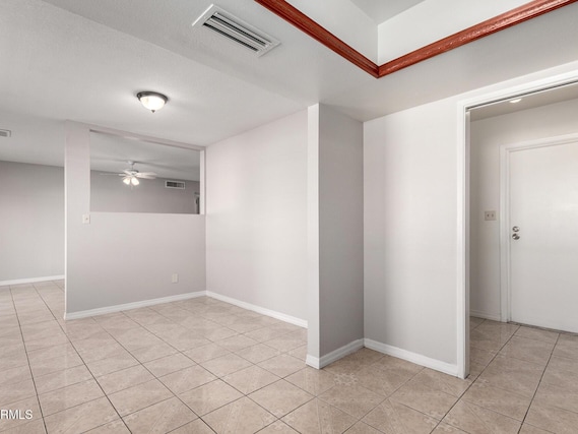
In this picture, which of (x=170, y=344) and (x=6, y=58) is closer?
(x=6, y=58)

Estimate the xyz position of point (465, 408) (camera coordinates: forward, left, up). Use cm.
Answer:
(206, -116, -126)

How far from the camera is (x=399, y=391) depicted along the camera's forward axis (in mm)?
2256

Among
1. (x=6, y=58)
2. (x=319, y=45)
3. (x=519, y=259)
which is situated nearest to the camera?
(x=319, y=45)

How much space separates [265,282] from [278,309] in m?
0.40

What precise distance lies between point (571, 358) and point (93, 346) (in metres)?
4.46

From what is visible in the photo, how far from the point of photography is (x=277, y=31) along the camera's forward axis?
170cm

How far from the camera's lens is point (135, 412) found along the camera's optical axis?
2.00 meters

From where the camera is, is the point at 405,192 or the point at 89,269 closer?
the point at 405,192

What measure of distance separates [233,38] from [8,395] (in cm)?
286

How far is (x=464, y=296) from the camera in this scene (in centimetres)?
245

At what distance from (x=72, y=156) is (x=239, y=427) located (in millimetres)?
3806

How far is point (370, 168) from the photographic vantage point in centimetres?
308

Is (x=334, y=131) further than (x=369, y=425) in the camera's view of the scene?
Yes

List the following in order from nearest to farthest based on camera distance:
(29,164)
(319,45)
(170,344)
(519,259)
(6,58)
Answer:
(319,45)
(6,58)
(170,344)
(519,259)
(29,164)

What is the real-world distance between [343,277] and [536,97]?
2.76 m

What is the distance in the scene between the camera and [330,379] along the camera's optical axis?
2.44 metres

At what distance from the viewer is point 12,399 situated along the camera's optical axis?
2131 millimetres

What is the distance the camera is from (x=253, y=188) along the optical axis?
14.3 feet

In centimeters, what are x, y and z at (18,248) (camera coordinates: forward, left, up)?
(629, 555, -65)

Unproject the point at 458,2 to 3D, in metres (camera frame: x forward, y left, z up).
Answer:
(1.84, -1.00, 1.26)

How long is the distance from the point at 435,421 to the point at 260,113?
10.9 feet

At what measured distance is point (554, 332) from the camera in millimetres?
3395
